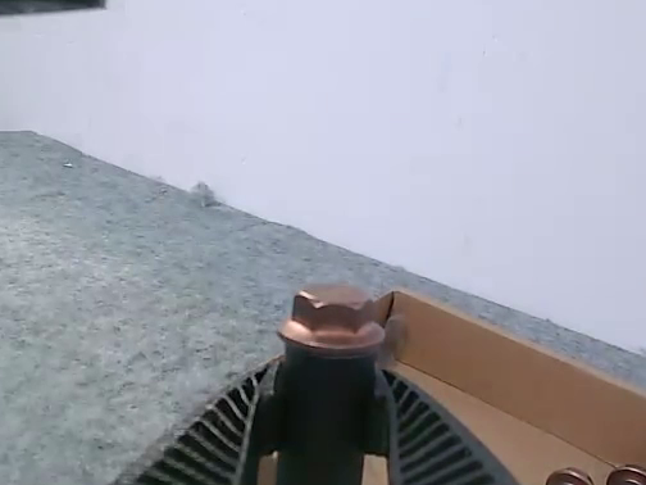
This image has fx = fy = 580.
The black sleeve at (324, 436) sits 112 millimeters from the camera.
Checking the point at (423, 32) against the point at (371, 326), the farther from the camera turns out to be the point at (423, 32).
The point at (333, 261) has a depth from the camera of 449 millimeters.
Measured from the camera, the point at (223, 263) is 410 millimeters away.
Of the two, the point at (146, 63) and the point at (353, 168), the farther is the point at (146, 63).
